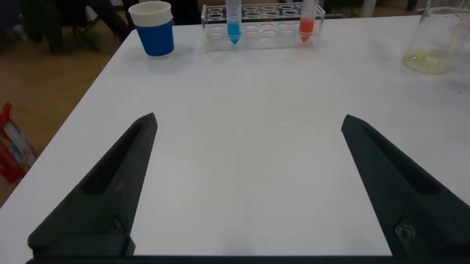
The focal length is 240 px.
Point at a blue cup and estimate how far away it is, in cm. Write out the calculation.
Pixel: (157, 45)
Opposite edges: (137, 31), (172, 26)
Size in pixels = sqrt((172 - 137)^2 + (31 - 26)^2) = 35 px
Physical size ≈ 6.4 cm
Distance = focal length * physical size / size in pixels = 240 * 6.4 / 35 = 43.9 cm
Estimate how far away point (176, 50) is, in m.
0.50
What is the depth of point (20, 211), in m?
0.24
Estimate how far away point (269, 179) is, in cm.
26.1
